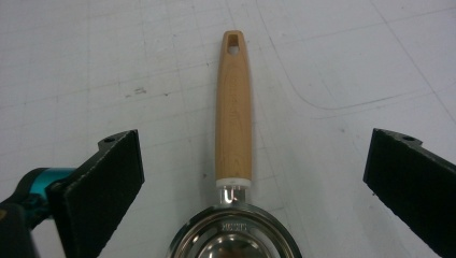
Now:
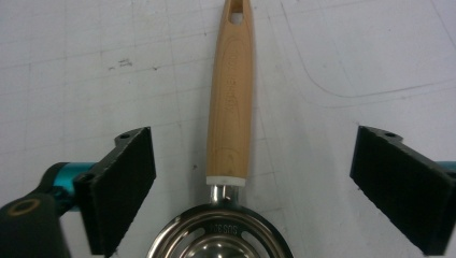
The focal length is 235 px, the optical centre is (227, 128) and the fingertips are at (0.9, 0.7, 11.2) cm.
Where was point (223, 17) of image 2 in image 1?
[222, 50]
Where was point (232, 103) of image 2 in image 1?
[235, 117]
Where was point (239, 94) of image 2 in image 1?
[240, 109]
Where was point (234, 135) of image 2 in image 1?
[239, 143]
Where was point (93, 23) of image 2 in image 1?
[111, 60]
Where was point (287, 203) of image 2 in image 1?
[288, 203]
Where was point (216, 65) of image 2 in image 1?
[219, 88]
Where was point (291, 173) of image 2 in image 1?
[290, 176]
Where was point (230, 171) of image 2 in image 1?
[237, 174]
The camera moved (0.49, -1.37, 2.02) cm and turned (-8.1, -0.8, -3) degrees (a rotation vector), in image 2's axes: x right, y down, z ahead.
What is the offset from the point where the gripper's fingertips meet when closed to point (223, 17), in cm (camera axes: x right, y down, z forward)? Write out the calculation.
Same point in image 1: (222, 50)
Lens distortion: small
With the camera's turn undone = (222, 50) rotated by (8.1, 0.8, 3) degrees = (230, 11)
Disparity in x = 230 - 223 = 7 px, too small to triangulate
Depth: about 14.4 cm
Right of the camera = (x - centre x) * depth / focal length = (223 - 227) * 14.4 / 235 = -0.2 cm
Down from the camera = (y - centre y) * depth / focal length = (17 - 128) * 14.4 / 235 = -6.8 cm
From the fingertips = (right, down, depth) - fingertips = (-0.2, -6.8, 14.4) - (0.9, 0.7, 11.2) = (-1.1, -7.5, 3.2) cm
Would closing now pinch that exact spot? no
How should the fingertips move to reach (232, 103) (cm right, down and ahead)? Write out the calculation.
Same point in image 1: (235, 117)
Lens distortion: small
With the camera's turn undone = (235, 117) rotated by (8.1, 0.8, 3) degrees = (240, 84)
Disparity in y = 84 - 103 = -19 px
Pixels from centre = 84 - 128 = -44 px
Depth = (focal length * move down - pixels from centre * move ahead) / disparity = (235 * (-1.37) - (-44) * 2.02) / (-19) = (-321.95 - (-88.88)) / (-19) = -233.07 / (-19) = 12.3 cm
Right of the camera = (x - centre x) * depth / focal length = (232 - 227) * 12.3 / 235 = 0.3 cm
Down from the camera = (y - centre y) * depth / focal length = (103 - 128) * 12.3 / 235 = -1.3 cm
From the fingertips = (right, down, depth) - fingertips = (0.3, -1.3, 12.3) - (0.9, 0.7, 11.2) = (-0.6, -2.0, 1.1) cm
Would closing now pinch that exact spot? no
